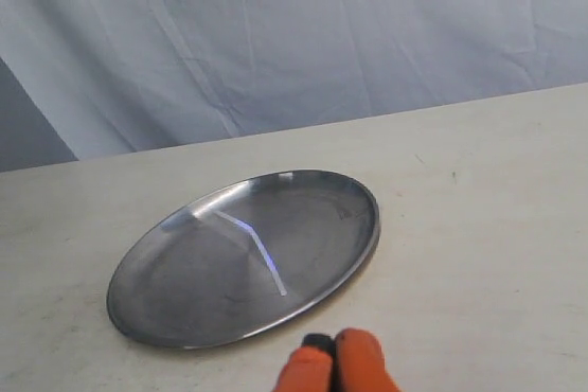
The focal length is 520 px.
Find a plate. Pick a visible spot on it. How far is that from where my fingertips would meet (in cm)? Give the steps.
Where the fingertips would meet: pixel (335, 371), depth ≈ 12.0 cm
Plate: pixel (181, 302), depth ≈ 45.8 cm
Forward = object depth - fingertip depth = 45.8 - 12.0 = 33.8 cm
Right of the fingertips ≈ -13.6 cm
Down from the fingertips ≈ 2.9 cm
Total distance = sqrt(forward^2 + right^2 + down^2) = sqrt(33.8^2 + (-13.6)^2 + 2.9^2) = 36.5 cm
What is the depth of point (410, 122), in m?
0.64
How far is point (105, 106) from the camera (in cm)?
97.3
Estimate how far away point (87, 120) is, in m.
0.96
